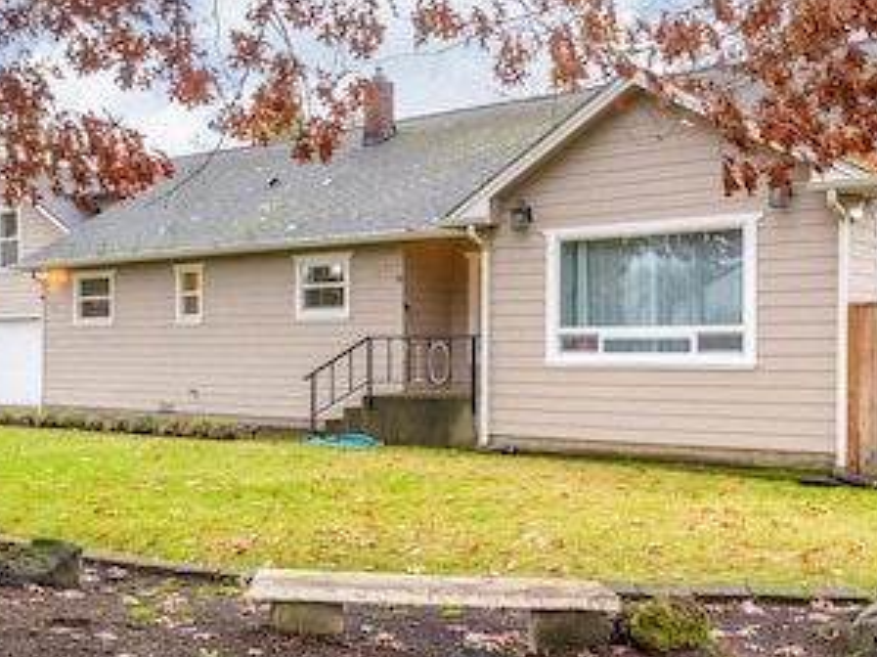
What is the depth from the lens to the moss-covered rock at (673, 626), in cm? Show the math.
Edges: (622, 626), (712, 626)
True size parallel to the image plane ≈ 36.4 cm
Size in pixels = 712 − 622 = 90 px
Focal length ≈ 1110 px
Distance from the camera = focal length × true size ÷ size in pixels = 1110 × 36.4 ÷ 90 = 448.9 cm
